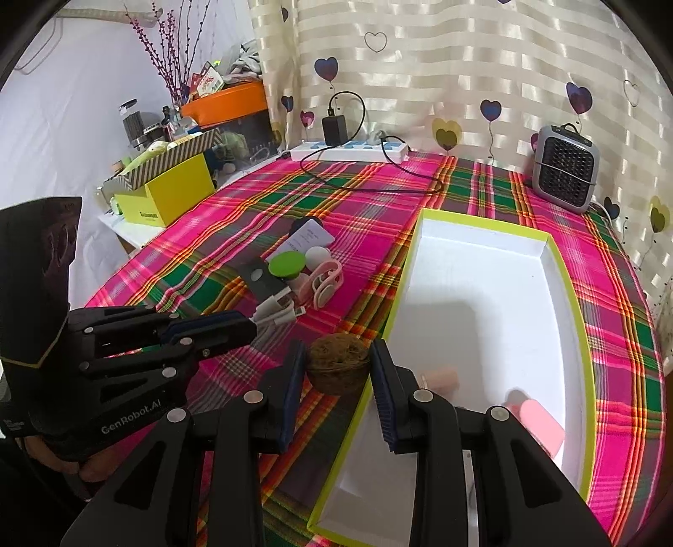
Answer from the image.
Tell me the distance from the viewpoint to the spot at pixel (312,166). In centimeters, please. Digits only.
49.6

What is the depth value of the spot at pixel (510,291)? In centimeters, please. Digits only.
19.7

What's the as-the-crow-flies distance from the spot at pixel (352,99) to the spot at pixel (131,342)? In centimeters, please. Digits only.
59.6

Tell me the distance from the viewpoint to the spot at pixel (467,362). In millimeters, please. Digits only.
160

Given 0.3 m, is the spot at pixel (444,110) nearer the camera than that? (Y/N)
N

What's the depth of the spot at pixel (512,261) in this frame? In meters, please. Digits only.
0.222

